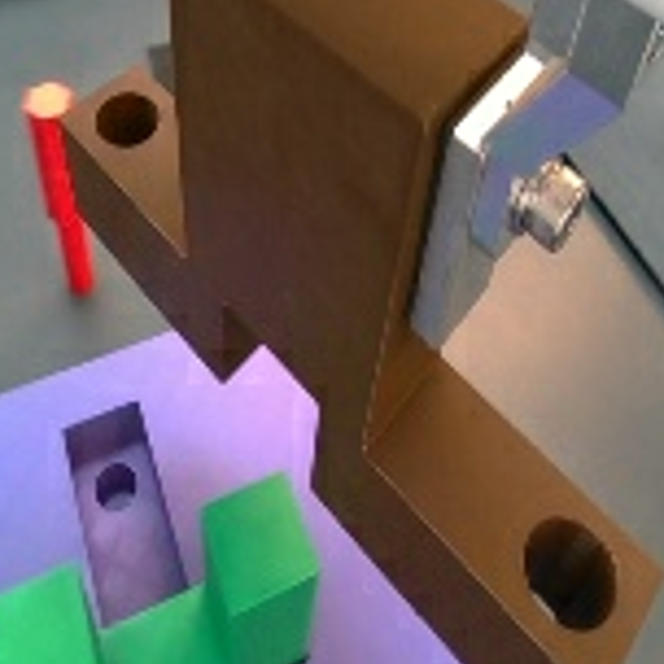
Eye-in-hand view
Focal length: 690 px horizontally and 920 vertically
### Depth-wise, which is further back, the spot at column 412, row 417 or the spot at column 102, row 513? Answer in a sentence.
Of the spot at column 412, row 417 and the spot at column 102, row 513, the one sitting further away is the spot at column 102, row 513.

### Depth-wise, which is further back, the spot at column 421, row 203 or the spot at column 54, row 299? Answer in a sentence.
Of the spot at column 421, row 203 and the spot at column 54, row 299, the one sitting further away is the spot at column 54, row 299.

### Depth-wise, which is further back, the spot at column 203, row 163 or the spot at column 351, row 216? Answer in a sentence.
Of the spot at column 203, row 163 and the spot at column 351, row 216, the one sitting further away is the spot at column 203, row 163.

